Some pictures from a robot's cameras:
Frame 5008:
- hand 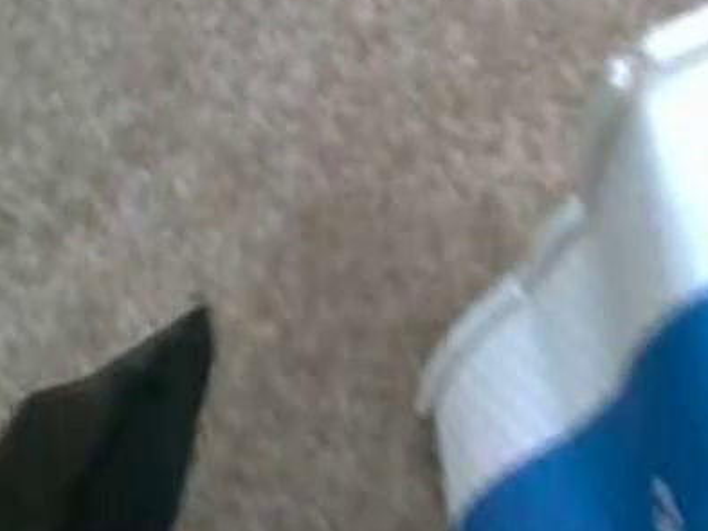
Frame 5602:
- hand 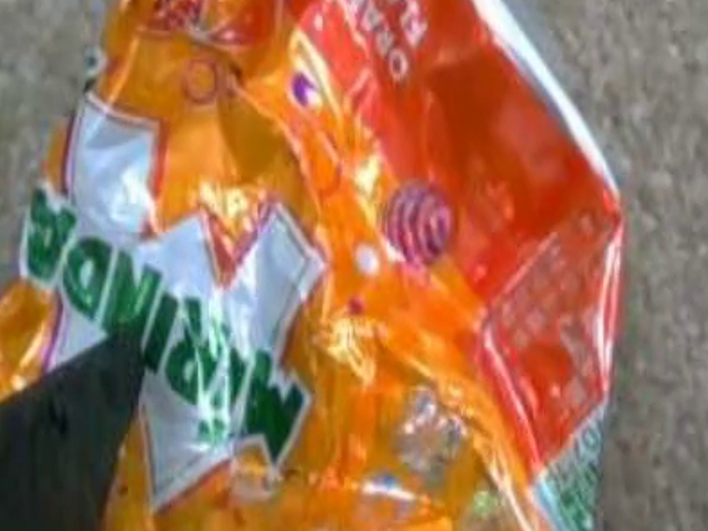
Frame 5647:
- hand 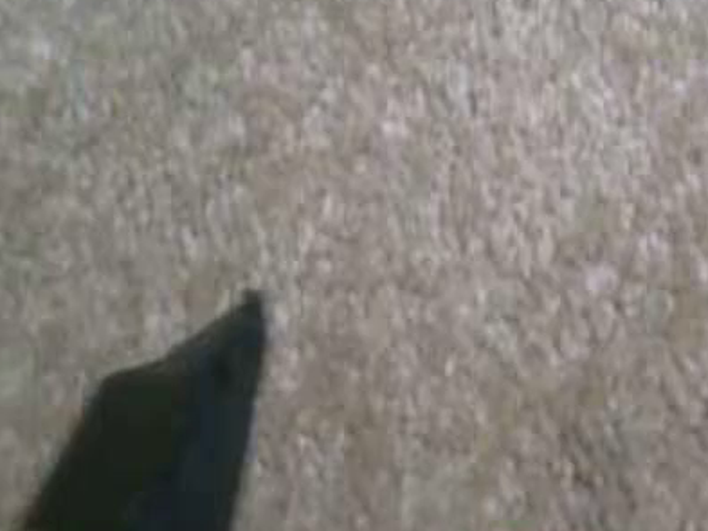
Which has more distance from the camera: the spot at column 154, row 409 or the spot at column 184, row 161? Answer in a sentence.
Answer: In terms of distance to the camera, between the spot at column 184, row 161 and the spot at column 154, row 409 the larger belongs to the spot at column 184, row 161.
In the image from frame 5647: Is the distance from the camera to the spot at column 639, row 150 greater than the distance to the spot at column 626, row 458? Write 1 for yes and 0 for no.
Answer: 1
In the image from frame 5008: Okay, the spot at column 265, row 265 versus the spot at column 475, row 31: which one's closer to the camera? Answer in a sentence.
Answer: For the spot at column 265, row 265 versus the spot at column 475, row 31, closer to the camera is the spot at column 265, row 265.
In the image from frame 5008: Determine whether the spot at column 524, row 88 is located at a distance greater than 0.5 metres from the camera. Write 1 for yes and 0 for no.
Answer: 0
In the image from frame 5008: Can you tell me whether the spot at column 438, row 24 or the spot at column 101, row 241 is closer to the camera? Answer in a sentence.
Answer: Weighing the spot at column 438, row 24 against the spot at column 101, row 241 for camera distance, the nearer is the spot at column 101, row 241.
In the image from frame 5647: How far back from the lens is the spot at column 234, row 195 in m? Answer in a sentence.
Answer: The camera is separated from the spot at column 234, row 195 by 0.182 metres.
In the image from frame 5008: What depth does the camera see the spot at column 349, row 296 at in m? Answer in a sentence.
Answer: The z-distance from the camera to the spot at column 349, row 296 is 0.167 metres.
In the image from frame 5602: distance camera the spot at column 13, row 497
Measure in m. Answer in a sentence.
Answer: The spot at column 13, row 497 sits 0.086 metres from the camera.
